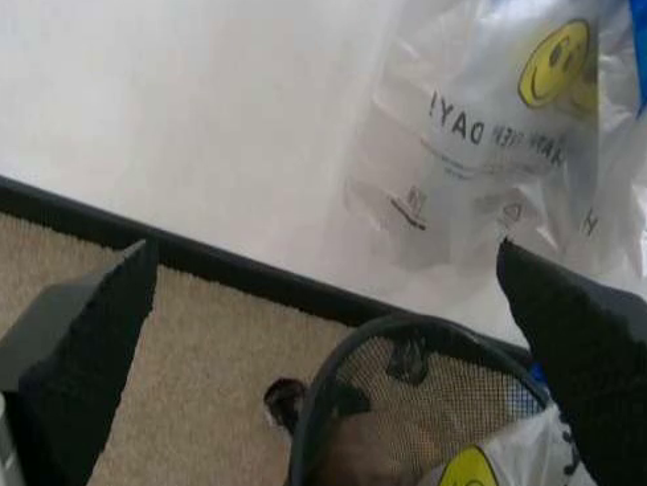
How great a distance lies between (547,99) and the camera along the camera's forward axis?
1.279 feet

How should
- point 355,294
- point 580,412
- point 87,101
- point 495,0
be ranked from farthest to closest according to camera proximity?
point 355,294, point 87,101, point 495,0, point 580,412

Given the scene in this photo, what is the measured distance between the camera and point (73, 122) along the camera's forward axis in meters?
0.464

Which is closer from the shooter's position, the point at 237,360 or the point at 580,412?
the point at 580,412

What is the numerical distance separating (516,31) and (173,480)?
461 millimetres

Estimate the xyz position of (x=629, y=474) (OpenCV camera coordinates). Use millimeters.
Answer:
(57, 33, 84)

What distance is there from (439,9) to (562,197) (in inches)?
8.39

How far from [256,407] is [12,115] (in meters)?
0.384

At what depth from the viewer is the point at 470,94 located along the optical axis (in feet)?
1.135

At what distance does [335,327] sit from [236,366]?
0.519 feet

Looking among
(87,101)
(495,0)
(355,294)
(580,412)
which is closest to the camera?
(580,412)

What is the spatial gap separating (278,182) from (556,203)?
296 millimetres

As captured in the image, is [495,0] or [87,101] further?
[87,101]

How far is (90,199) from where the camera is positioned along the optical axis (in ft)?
1.734

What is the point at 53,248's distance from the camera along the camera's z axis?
0.540 metres

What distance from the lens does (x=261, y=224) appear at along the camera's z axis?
542 millimetres

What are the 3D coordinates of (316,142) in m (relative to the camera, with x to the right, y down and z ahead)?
(-0.007, -0.082, 0.470)

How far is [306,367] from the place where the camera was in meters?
0.591

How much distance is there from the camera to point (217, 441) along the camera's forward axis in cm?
50.1

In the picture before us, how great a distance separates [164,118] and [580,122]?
1.339 feet

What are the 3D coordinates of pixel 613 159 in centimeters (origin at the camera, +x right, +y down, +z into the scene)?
(24.7, -5.3, 38.5)

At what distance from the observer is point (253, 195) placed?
1.692ft

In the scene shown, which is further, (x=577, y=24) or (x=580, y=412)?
(x=577, y=24)
